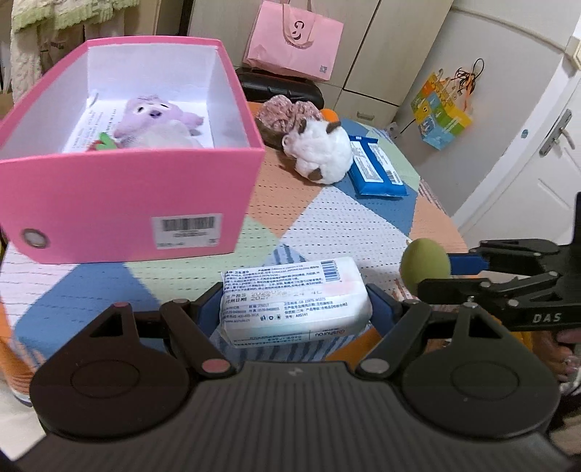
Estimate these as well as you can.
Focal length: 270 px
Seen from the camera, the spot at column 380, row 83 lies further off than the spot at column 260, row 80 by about 25.4 cm.
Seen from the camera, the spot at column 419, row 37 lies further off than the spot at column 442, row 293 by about 75.2 cm.
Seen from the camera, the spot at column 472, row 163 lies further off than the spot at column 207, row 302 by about 68.8 cm.
